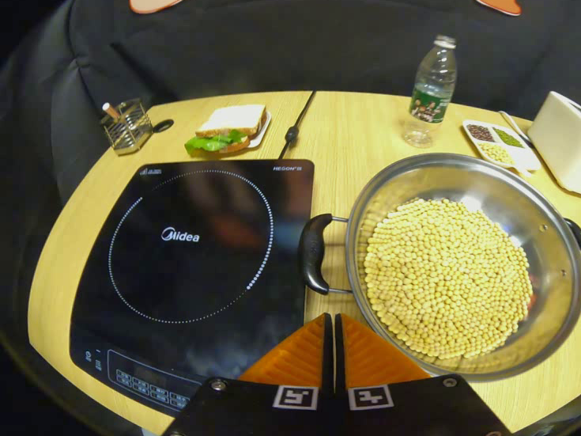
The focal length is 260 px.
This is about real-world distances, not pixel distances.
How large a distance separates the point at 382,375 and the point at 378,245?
0.178 meters

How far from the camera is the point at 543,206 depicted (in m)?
0.180

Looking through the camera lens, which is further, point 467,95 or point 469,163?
point 467,95

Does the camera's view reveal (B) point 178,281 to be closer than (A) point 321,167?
Yes

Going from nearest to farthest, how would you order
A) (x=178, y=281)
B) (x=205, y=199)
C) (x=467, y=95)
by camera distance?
(x=178, y=281)
(x=205, y=199)
(x=467, y=95)

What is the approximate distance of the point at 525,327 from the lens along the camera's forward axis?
0.491ft

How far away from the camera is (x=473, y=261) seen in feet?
0.712

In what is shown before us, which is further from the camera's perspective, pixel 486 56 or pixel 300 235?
pixel 486 56

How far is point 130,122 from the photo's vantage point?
1.327 feet

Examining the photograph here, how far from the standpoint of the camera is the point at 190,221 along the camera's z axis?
24.7cm

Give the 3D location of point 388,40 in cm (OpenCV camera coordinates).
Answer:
(20.3, -46.2, 41.0)

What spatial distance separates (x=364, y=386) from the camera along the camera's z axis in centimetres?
7.2

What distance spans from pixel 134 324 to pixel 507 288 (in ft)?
1.238

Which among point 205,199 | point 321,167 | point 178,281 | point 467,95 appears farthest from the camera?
point 467,95

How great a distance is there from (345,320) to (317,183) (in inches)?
9.33

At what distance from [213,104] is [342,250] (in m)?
0.501

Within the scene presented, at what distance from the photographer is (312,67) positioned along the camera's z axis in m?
0.511

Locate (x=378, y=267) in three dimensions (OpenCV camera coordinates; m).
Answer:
(0.083, 0.055, 0.229)

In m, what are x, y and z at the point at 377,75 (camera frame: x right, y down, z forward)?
(0.199, -0.396, 0.499)

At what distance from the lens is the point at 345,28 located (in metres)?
0.404

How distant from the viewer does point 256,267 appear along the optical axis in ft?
0.696

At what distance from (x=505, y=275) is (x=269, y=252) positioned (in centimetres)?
25.6

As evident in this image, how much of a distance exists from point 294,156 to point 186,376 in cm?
35.0
